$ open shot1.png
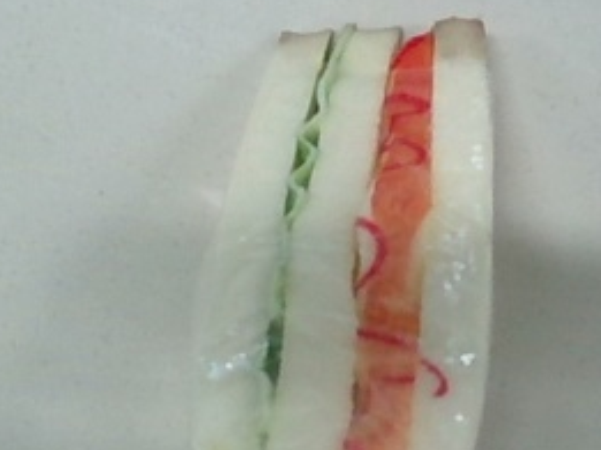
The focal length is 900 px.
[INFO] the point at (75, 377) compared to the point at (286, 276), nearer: The point at (286, 276)
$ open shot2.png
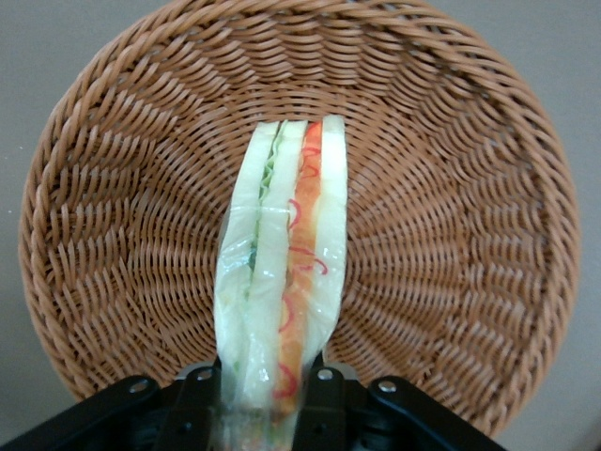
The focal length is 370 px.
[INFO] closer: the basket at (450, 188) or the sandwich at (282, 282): The sandwich
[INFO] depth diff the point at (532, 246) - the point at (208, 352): -0.05 meters
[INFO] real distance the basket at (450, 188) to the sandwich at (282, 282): 0.14 meters
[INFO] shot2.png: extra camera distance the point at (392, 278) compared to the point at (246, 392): 0.11 meters
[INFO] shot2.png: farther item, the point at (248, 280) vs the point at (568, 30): The point at (568, 30)
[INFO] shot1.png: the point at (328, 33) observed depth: 0.20 meters
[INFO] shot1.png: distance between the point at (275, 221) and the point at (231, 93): 0.07 meters
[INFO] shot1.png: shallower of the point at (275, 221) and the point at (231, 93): The point at (275, 221)
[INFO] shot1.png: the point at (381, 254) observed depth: 0.14 meters
